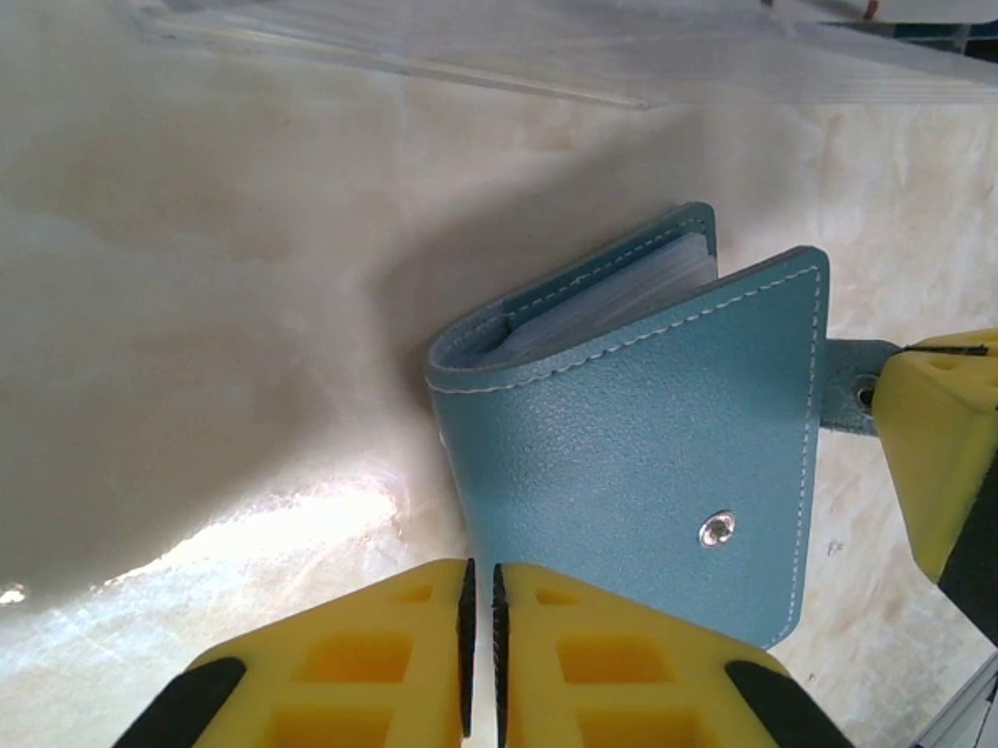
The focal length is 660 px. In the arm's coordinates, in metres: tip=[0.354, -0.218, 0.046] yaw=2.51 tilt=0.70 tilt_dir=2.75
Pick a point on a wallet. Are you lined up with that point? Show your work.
Wallet: pixel (633, 452)
Spot straight below the gripper: (375, 504)
Offset right in the image ~ 0.035 m
Offset up in the image ~ 0.010 m
Image right, in the arm's axes = (cos(yaw), sin(yaw)) = (cos(2.51), sin(2.51)) = (-0.807, 0.590)
Image up, in the arm's axes = (-sin(yaw), cos(yaw)) = (-0.590, -0.807)
Move = offset right * image right + offset up * image up = 0.035 * (-0.807, 0.590) + 0.010 * (-0.590, -0.807) = (-0.034, 0.013) m
Target = tip + move = (0.354, -0.218) + (-0.034, 0.013) = (0.320, -0.205) m
Distance to move = sqrt((-0.034)**2 + 0.013**2) = 0.036 m
Lined up (within 0.02 m)? 0.036 >= 0.02, so no
